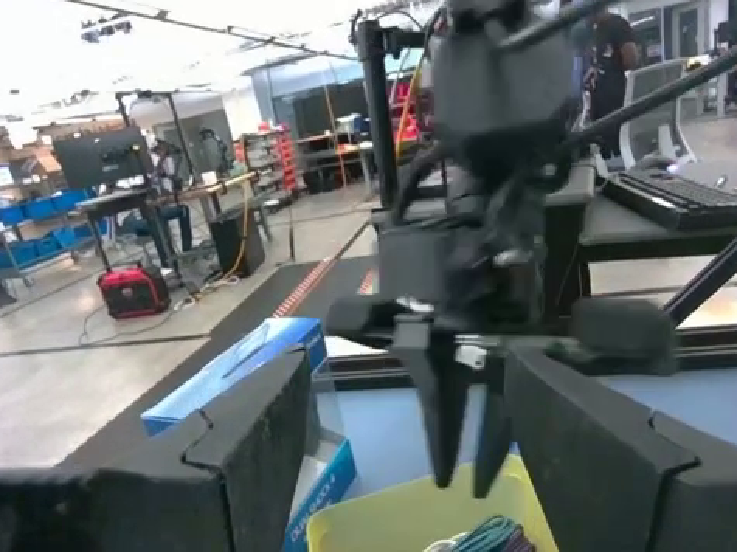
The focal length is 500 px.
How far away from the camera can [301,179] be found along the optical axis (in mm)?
5666

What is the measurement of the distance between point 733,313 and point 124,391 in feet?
10.279

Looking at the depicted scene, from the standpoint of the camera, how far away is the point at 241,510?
0.201 ft

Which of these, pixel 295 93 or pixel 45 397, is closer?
pixel 45 397

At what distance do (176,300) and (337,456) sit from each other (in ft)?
14.208

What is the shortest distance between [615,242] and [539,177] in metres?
0.904

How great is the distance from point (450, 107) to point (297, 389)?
0.165 m

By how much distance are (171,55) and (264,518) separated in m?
6.081

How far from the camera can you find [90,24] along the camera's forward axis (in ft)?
16.594

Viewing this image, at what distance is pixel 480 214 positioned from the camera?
0.219 meters

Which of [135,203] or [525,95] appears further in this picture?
[135,203]

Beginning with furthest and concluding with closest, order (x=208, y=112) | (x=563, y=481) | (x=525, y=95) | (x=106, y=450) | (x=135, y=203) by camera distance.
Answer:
(x=208, y=112) → (x=135, y=203) → (x=106, y=450) → (x=525, y=95) → (x=563, y=481)

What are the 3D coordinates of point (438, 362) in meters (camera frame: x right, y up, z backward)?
(0.030, -0.037, -0.219)

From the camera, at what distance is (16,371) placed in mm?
3692

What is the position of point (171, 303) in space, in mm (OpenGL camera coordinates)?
(-1757, -243, -4457)

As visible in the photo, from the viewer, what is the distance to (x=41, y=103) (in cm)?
517.6

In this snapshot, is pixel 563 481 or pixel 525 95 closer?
pixel 563 481

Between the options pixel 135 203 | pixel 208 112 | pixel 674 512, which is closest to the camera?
pixel 674 512

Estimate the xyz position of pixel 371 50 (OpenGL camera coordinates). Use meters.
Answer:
(0.007, 0.496, -1.106)

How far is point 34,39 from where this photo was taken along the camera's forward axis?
500.3 cm

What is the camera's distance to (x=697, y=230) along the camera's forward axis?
947mm

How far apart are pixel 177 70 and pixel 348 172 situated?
211.2 cm

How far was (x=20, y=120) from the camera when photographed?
5.206 metres
